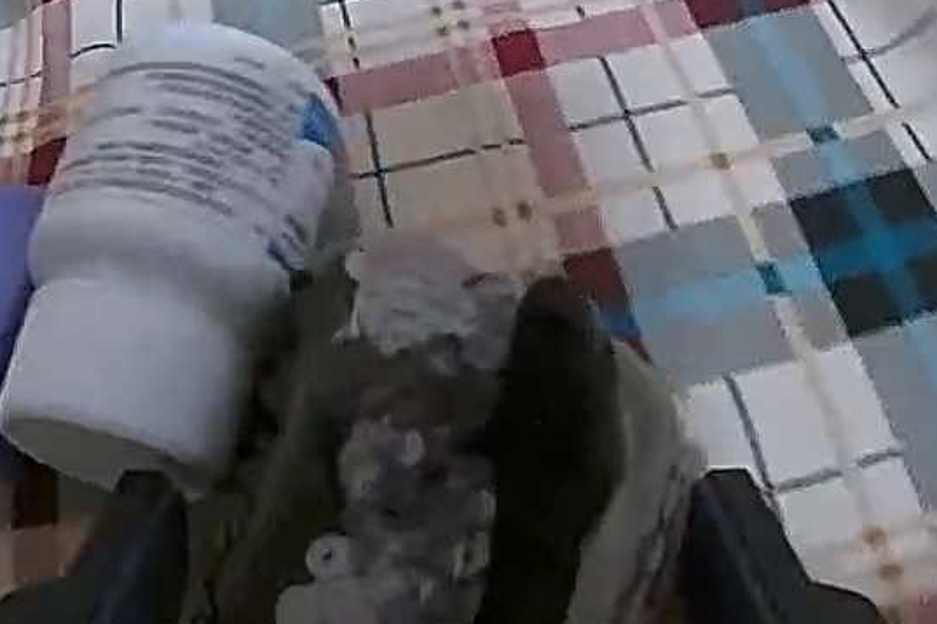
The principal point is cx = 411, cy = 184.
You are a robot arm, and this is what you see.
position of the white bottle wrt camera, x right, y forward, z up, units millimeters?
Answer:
(-28, 119, -6)
